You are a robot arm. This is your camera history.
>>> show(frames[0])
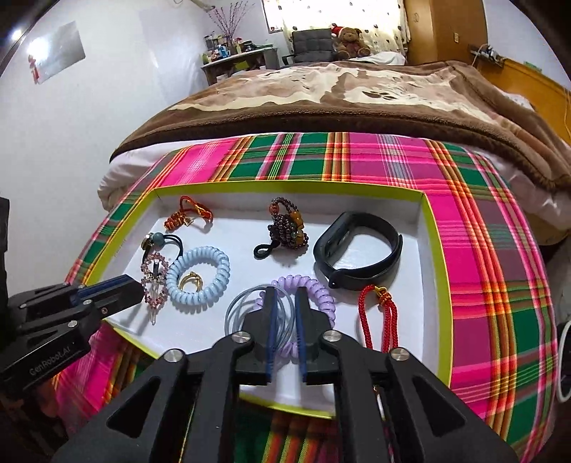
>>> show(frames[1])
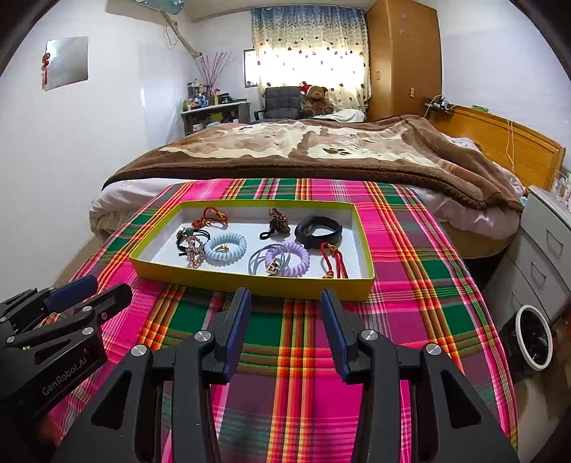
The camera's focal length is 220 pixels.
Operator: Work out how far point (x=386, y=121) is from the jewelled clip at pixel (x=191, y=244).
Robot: approx. 76in
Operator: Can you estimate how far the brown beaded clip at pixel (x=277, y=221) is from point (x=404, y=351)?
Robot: approx. 9in
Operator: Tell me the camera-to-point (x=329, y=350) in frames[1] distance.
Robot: approx. 7in
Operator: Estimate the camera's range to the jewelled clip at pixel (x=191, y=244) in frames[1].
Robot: approx. 10in
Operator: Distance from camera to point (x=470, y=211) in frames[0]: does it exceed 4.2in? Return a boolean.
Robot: true
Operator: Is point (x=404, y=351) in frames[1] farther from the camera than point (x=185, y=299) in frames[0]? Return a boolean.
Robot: false
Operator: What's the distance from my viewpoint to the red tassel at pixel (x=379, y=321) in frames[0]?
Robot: approx. 5in
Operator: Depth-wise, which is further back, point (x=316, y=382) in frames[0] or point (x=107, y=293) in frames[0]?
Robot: point (x=107, y=293) in frames[0]
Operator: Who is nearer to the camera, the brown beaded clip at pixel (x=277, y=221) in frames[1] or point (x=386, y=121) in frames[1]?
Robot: the brown beaded clip at pixel (x=277, y=221) in frames[1]
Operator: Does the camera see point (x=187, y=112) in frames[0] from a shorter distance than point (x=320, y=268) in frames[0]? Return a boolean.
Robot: false
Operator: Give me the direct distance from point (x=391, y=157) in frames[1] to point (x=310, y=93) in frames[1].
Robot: approx. 72in
